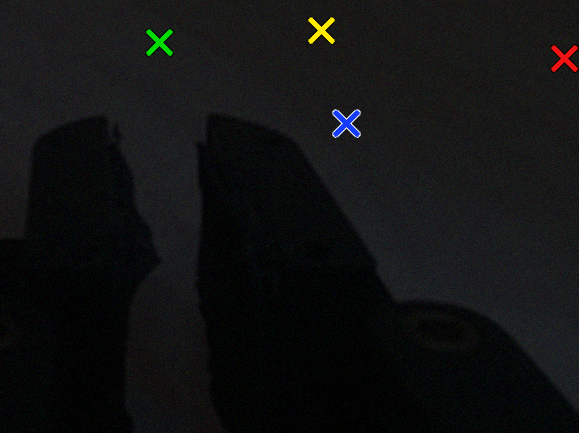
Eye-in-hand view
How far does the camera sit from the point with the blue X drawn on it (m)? approximately 0.137 m
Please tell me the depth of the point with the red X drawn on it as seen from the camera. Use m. approximately 0.142 m
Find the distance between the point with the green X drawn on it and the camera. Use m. approximately 0.139 m
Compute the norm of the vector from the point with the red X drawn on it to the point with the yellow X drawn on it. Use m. approximately 0.035 m
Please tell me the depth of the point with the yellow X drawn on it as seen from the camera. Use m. approximately 0.141 m
